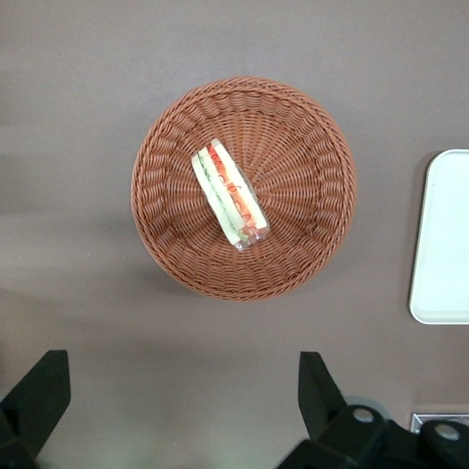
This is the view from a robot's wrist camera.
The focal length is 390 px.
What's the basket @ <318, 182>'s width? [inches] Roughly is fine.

12 inches.

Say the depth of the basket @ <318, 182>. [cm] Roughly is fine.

54 centimetres.

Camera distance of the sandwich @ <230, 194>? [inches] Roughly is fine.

19 inches.

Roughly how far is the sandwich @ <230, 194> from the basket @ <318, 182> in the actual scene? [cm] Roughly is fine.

15 centimetres.

